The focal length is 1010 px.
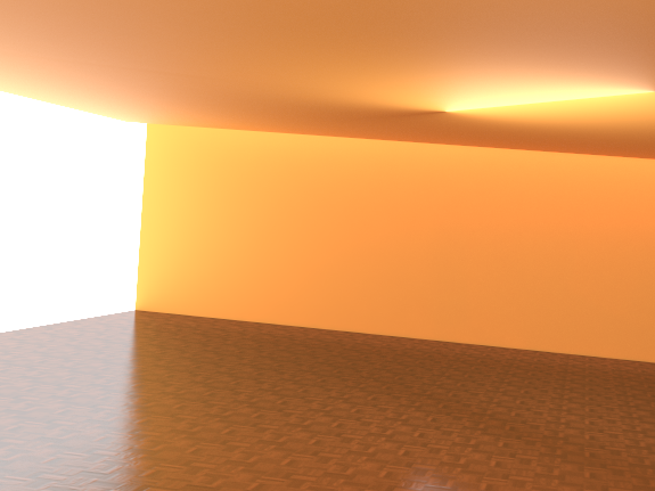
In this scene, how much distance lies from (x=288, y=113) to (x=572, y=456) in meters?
3.32

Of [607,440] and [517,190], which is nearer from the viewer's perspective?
[607,440]

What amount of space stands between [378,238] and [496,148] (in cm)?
132

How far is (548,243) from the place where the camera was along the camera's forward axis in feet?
28.6

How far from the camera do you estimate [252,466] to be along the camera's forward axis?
415 cm

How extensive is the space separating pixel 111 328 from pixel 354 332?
2186 millimetres

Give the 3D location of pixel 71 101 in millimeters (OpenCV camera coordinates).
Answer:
(-1871, -1049, 7686)

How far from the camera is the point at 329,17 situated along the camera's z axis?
11.3 ft

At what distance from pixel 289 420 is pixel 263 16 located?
2.27 metres

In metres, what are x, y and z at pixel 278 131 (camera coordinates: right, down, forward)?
(-0.41, -0.97, 8.75)

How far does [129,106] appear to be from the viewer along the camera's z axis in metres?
7.62

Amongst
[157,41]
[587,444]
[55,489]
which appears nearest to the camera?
[55,489]

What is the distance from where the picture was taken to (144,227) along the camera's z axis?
381 inches

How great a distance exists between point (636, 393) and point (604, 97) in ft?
8.98

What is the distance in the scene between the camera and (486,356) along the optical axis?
816cm

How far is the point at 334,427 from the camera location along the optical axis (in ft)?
16.4

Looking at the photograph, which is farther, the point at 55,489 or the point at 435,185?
the point at 435,185

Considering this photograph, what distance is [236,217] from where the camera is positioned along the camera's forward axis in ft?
31.0

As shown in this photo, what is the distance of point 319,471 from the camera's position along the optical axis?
4.14m

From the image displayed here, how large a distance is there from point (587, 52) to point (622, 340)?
5.41 meters

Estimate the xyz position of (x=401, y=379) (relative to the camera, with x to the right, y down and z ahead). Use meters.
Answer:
(0.49, 0.89, 6.63)

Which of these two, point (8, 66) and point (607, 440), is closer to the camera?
point (607, 440)

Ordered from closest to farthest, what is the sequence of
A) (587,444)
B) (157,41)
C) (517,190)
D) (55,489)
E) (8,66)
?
(55,489) → (157,41) → (587,444) → (8,66) → (517,190)
